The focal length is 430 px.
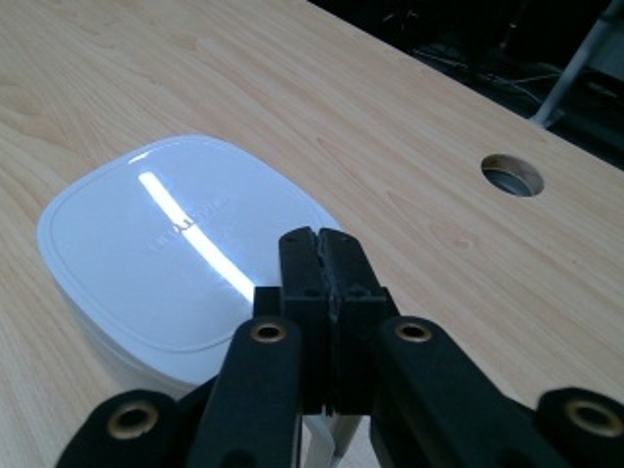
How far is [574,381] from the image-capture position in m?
0.241

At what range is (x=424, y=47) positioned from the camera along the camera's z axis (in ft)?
6.347

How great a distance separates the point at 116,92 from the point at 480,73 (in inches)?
72.85

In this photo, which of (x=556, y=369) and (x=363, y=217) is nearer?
(x=556, y=369)

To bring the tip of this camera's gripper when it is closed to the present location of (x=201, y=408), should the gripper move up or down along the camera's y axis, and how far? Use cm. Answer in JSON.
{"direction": "down", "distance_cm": 2.1}

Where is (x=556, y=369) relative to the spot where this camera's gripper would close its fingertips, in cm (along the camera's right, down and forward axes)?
(13.5, 6.9, 13.2)

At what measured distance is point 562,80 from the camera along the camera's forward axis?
4.906 feet

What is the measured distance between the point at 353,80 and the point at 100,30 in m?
0.262

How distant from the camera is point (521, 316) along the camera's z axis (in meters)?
0.264

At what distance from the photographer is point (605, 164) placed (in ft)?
1.240

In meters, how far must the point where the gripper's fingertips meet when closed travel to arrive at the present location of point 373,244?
0.175

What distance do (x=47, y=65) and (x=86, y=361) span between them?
0.296m

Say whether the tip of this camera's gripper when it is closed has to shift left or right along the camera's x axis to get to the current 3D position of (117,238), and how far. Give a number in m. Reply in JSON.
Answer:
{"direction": "left", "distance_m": 0.073}

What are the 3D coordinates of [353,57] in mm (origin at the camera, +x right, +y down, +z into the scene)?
(43, -183, 443)

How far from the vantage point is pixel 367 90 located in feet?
1.328

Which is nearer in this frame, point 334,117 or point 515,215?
point 515,215

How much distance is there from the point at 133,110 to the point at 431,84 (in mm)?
282

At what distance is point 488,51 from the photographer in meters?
1.916

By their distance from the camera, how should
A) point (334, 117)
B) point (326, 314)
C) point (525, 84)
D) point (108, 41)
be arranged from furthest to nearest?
point (525, 84) → point (108, 41) → point (334, 117) → point (326, 314)

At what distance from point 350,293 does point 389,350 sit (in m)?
0.016

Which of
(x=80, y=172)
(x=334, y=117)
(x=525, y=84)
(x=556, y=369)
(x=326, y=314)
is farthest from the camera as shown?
(x=525, y=84)

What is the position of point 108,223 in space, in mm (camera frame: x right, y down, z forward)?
(-78, -4, 156)

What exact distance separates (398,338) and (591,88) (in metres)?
2.157

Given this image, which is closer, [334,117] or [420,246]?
[420,246]

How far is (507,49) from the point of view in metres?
1.897

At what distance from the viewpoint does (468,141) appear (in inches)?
14.70

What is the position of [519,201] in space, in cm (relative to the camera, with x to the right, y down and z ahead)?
(15.6, -2.4, 33.1)
